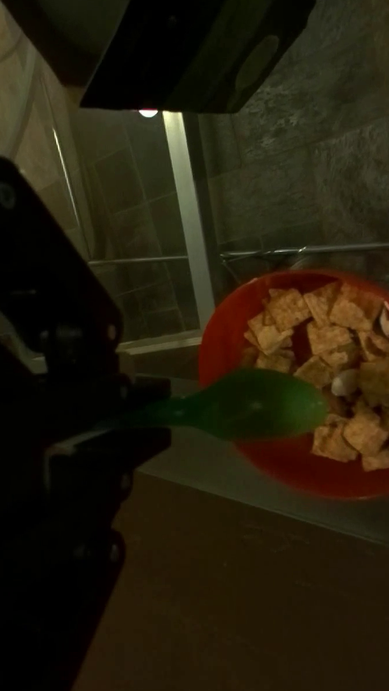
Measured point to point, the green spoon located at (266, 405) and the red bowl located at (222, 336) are eighty-one millimetres apart.
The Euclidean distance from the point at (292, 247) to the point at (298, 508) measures eight hundred forty-nine millimetres.
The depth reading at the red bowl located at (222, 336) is two hundred thirty-eight millimetres.
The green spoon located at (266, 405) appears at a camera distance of one hundred sixty-three millimetres.
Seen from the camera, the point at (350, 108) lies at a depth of eight hundred sixty millimetres.
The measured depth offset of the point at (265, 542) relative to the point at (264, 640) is seventy-four millimetres.
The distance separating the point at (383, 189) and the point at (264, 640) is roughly eight hundred sixty-three millimetres.
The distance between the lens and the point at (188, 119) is two hundred fifty-seven millimetres.
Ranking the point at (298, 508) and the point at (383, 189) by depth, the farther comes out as the point at (383, 189).
